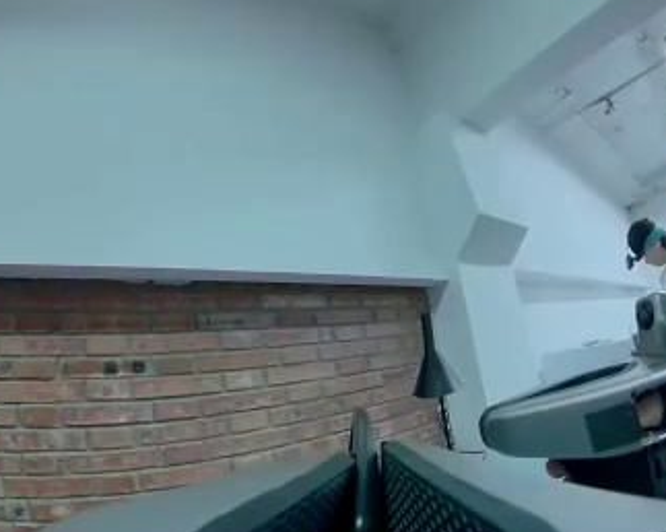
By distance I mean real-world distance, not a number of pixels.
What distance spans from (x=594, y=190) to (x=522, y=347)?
375.7cm

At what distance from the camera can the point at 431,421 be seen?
1042 mm

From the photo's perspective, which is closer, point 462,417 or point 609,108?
point 462,417

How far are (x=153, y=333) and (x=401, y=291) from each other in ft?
2.844

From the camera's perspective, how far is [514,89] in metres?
1.103

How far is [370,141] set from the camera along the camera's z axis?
1.231 meters

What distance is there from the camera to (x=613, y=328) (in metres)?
2.522

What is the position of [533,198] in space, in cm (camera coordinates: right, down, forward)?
(143.8, -51.5, 197.0)

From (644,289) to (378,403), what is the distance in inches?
205.02

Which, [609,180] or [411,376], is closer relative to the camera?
[411,376]

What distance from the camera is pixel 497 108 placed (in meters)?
1.213

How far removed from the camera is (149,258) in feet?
2.268

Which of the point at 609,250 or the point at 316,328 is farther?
the point at 609,250

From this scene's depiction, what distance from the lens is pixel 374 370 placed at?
39.99 inches

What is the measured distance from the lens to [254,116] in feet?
3.240

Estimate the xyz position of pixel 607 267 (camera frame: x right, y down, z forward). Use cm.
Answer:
(279.8, -4.2, 248.6)

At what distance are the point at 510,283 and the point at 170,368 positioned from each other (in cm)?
134.7
